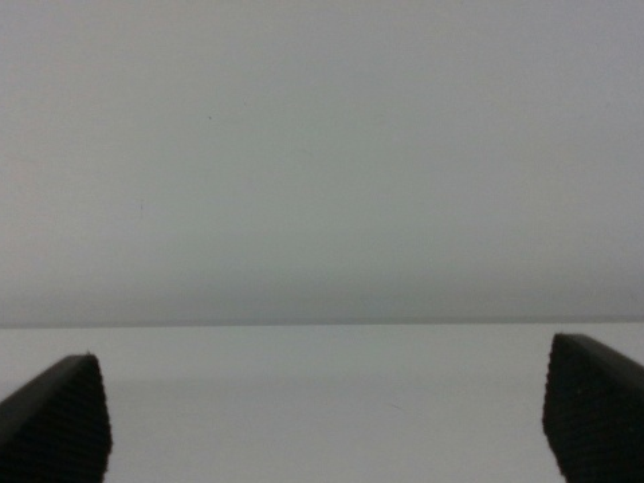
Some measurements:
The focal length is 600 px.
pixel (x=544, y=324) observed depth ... 25.7 inches
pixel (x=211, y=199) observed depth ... 24.4 inches
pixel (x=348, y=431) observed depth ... 17.8 inches
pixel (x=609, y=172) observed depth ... 23.3 inches
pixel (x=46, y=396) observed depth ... 3.8 inches
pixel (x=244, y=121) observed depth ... 23.2 inches
